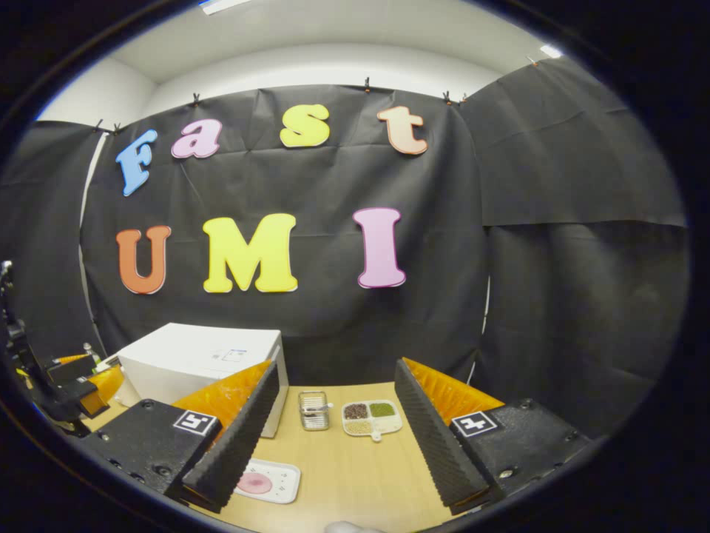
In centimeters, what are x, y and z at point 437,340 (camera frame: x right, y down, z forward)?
(34.4, 33.6, 88.7)

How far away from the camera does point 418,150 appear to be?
81.8 cm

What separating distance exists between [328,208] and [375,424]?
0.801 metres

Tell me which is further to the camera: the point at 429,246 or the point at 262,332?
the point at 429,246

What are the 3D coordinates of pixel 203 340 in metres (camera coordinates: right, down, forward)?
(-0.454, 0.253, 0.576)

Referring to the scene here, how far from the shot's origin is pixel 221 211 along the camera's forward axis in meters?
0.747

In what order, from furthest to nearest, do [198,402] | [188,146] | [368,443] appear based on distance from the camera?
[188,146]
[368,443]
[198,402]

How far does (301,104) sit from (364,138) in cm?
32.3

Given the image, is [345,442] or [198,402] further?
[345,442]

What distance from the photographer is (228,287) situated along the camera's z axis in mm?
771

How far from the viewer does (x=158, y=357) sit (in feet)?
1.338

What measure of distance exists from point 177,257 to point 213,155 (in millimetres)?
480

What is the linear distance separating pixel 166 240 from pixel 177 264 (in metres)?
0.126

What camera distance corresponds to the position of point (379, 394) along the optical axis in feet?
2.226

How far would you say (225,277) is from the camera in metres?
0.766

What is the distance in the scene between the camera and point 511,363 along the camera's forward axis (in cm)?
67.6

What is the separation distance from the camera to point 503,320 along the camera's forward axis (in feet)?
2.487

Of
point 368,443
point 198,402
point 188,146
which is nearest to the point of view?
point 198,402

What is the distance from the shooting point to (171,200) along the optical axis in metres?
0.692

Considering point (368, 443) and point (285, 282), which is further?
point (285, 282)

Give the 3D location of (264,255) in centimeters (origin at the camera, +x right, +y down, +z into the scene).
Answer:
(-32.2, -4.5, 80.0)

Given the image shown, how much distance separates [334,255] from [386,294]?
0.807ft

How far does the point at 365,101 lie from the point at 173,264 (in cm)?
110.7
